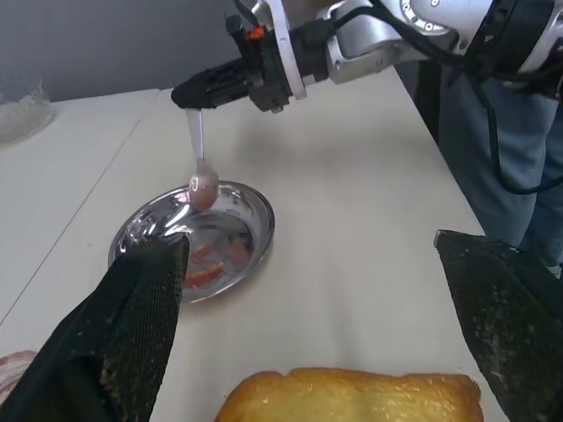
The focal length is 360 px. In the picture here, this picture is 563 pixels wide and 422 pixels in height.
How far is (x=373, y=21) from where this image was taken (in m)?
0.25

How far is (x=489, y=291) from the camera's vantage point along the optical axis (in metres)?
0.08

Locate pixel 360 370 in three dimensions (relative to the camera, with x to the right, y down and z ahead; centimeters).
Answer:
(4.4, 9.0, 19.9)

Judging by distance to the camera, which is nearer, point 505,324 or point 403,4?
point 505,324

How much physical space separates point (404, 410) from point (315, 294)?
3.95 inches

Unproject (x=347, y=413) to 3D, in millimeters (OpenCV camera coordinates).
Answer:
(34, 105, 183)

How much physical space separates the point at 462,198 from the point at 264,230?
0.584 ft

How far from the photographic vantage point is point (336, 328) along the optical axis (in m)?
0.24

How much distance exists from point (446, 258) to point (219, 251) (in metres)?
0.23

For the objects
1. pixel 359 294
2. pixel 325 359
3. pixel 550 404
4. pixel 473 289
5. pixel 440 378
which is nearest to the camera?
pixel 550 404

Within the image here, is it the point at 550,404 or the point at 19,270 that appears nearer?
the point at 550,404

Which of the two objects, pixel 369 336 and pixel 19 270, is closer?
pixel 369 336

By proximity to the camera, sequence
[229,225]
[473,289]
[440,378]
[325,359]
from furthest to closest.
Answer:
[229,225] → [325,359] → [440,378] → [473,289]

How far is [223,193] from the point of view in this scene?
1.108 feet

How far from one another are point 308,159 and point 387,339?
0.22 m

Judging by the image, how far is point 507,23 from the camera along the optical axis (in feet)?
0.76

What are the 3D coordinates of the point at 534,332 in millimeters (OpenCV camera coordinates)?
(45, 22, 63)

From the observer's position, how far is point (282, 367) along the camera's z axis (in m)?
0.23

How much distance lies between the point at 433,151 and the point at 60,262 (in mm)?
386

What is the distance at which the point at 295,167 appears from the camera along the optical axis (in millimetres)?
386

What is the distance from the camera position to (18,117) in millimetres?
575

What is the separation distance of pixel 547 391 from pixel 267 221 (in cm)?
24.9

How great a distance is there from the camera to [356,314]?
24.6cm
